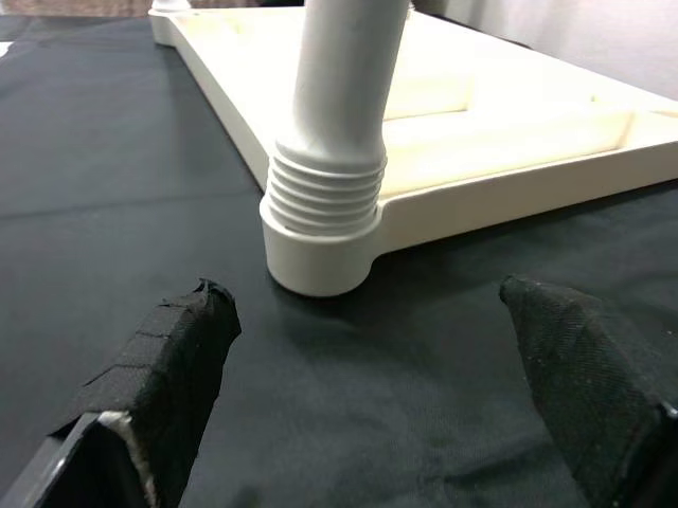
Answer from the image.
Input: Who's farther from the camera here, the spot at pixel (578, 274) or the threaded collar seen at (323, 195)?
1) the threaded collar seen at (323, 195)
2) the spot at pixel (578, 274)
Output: 2) the spot at pixel (578, 274)
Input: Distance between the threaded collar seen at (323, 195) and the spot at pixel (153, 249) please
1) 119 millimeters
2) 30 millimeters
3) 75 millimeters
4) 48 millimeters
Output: 1) 119 millimeters
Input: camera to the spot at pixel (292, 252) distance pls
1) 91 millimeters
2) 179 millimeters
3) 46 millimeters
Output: 2) 179 millimeters
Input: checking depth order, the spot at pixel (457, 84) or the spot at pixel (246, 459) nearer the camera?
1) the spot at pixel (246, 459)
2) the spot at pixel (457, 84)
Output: 1) the spot at pixel (246, 459)
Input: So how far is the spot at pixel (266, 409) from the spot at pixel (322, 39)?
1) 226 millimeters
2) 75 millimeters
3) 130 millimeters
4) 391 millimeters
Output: 3) 130 millimeters
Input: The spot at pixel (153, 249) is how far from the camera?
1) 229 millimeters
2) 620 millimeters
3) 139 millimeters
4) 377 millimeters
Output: 1) 229 millimeters
